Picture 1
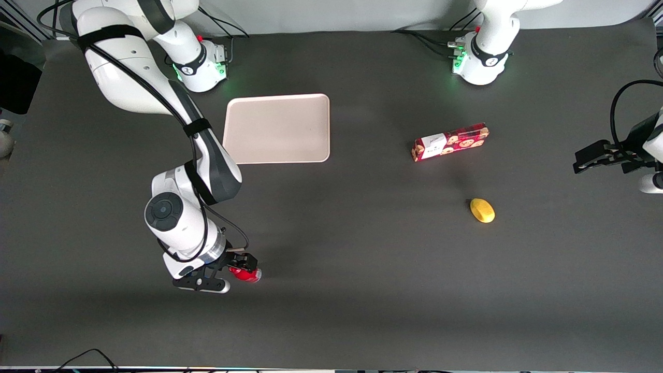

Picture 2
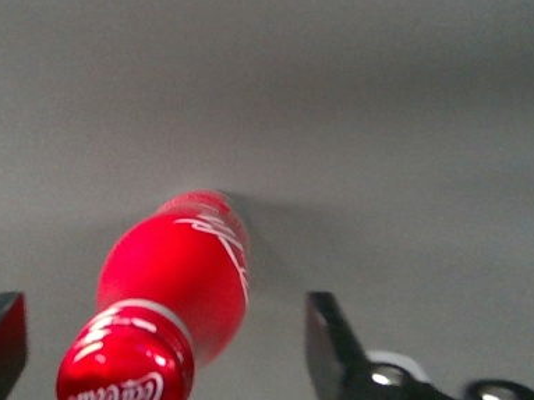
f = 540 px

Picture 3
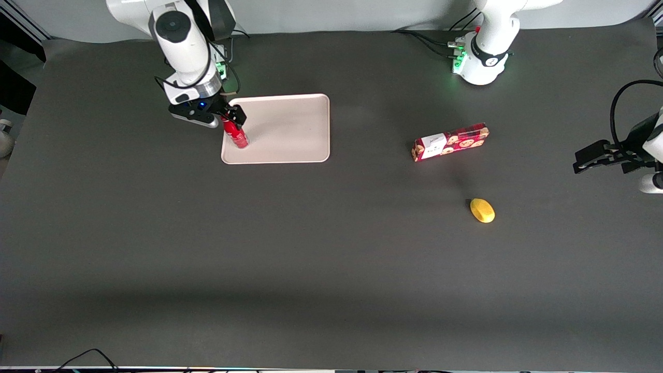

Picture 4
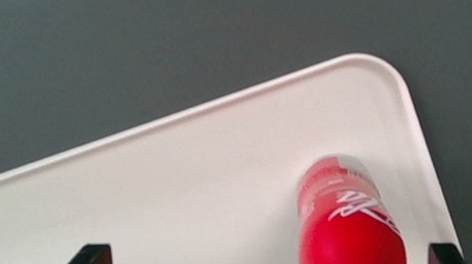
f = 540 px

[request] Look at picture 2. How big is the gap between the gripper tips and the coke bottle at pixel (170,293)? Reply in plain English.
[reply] roughly 0.9 inches
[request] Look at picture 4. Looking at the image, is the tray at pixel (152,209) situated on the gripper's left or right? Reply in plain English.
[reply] Left, I think.
